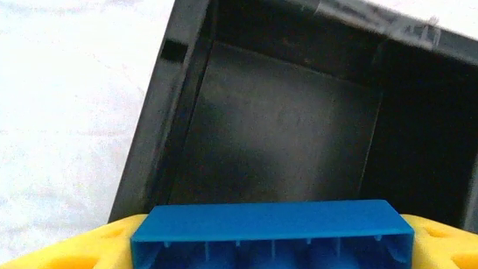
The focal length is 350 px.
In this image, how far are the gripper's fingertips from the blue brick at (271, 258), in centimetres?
1.9cm
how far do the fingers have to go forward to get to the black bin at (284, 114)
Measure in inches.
3.8in
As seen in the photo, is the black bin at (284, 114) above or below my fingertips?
Above
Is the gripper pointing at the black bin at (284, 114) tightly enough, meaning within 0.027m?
Yes
